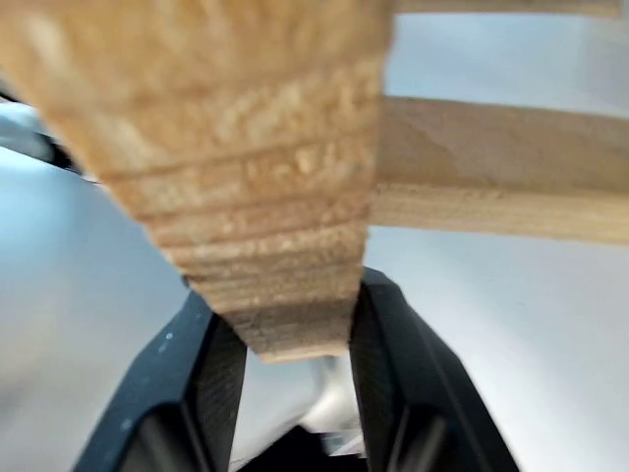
For my depth test, please say which of point (200, 68) and the pale wooden rail at (491, 188) is the farther object. Answer in JSON.
Answer:
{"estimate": "pale wooden rail at (491, 188)"}
how far between point (341, 283) and the pale wooden rail at (491, 188)
(in centimetres) No need to be exact. Answer in JSON.
Answer:
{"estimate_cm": 4}
how about point (255, 320), is it farther than 5 cm from the camera
Answer in JSON.
Answer:
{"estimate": true}
Compute the depth of point (215, 299) in camera coordinates. (in centimetres) No need to be exact. Answer in JSON.
Answer:
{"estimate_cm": 6}
Depth of point (271, 345) from the viewer (centimetres)? No need to be exact. Answer in JSON.
Answer:
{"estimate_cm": 8}
How far is point (341, 283) from where the picture was taken (centimetres)? No need to be exact. Answer in JSON.
Answer:
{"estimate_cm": 6}
